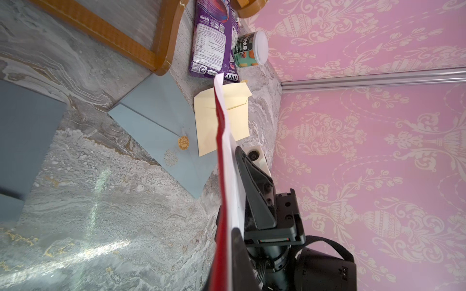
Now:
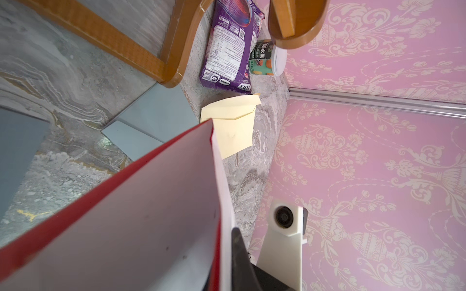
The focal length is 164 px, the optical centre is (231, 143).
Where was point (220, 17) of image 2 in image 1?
[200, 16]
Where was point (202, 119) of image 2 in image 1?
[196, 108]
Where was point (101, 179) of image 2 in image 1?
[110, 156]
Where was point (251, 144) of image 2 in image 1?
[248, 135]
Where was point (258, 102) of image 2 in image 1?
[249, 92]
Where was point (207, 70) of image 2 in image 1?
[194, 62]
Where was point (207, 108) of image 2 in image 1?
[199, 97]
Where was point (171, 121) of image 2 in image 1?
[167, 108]
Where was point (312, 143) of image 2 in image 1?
[310, 131]
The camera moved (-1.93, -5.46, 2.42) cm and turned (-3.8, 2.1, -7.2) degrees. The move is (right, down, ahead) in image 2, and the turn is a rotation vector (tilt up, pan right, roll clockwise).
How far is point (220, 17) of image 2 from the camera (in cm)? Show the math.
In image 1: (200, 16)
Lens distortion: small, but non-square pixels can throw off triangulation
Estimated depth ~ 24.7 cm
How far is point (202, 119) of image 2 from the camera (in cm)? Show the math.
In image 1: (196, 108)
Lens distortion: small
Corrected for the turn = (196, 108) rotated by (3.8, -2.1, 7.2) degrees = (194, 92)
Parallax in y = 92 - 119 = -27 px
Pixels from centre = 92 - 143 = -51 px
Depth = (focal length * move down - pixels from centre * move ahead) / parallax = (164 * (-5.46) - (-51) * 2.42) / (-27) = (-895.44 - (-123.42)) / (-27) = -772.02 / (-27) = 28.6 cm
